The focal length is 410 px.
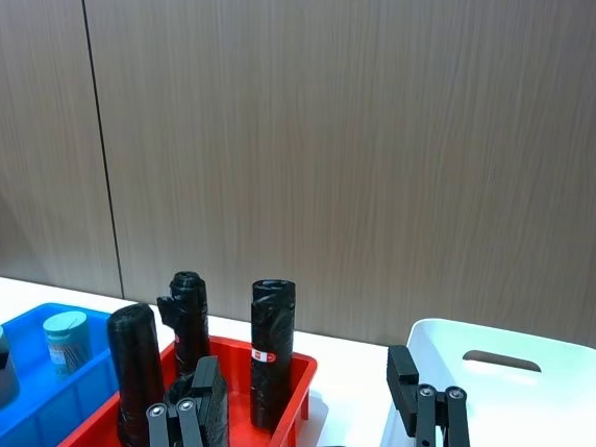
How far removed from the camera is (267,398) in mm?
425

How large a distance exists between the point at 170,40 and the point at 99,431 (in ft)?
1.630

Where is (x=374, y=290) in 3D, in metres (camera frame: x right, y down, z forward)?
(0.111, 0.097, 0.594)

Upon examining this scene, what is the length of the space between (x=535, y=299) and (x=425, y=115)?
10.99 inches

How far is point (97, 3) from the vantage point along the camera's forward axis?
23.22 inches

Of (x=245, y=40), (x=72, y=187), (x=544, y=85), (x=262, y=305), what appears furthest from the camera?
(x=72, y=187)

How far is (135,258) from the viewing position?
0.700 m

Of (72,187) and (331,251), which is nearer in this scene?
(331,251)

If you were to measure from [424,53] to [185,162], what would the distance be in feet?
1.192

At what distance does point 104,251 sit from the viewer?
716mm

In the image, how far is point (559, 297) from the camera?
1.716 feet

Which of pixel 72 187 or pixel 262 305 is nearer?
pixel 262 305

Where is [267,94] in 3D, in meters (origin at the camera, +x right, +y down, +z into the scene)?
(-0.042, -0.175, 0.561)

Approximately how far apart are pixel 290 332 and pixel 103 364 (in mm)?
217

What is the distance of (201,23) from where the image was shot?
0.560 meters

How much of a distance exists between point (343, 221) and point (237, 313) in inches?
9.56

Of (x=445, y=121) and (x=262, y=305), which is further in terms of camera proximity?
(x=445, y=121)

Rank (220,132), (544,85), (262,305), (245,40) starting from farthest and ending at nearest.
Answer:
(220,132)
(245,40)
(544,85)
(262,305)

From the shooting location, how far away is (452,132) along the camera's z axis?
50.7 centimetres

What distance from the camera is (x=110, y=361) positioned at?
1.525 feet

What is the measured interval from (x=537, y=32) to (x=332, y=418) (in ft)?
1.604

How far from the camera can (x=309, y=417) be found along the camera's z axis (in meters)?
0.470

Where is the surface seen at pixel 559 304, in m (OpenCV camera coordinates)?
(0.337, 0.105, 0.526)
